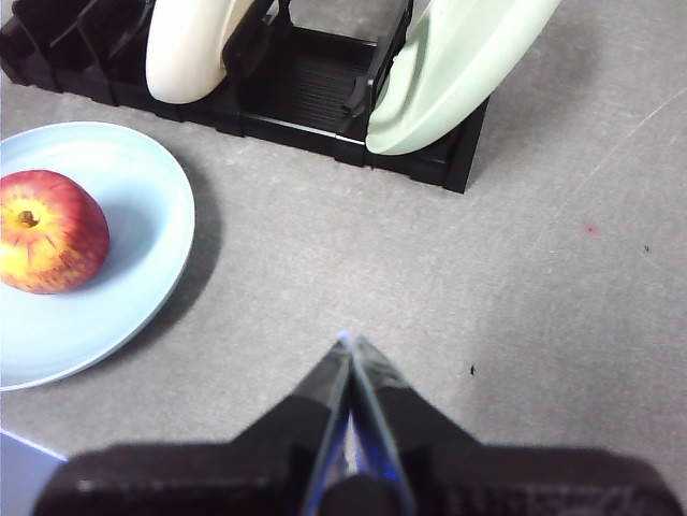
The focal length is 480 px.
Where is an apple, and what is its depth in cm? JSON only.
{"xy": [56, 233], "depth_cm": 27.7}
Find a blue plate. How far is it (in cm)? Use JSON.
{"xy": [58, 333], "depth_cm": 30.9}
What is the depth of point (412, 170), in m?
0.357
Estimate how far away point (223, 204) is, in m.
0.359
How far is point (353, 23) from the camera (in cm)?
45.0
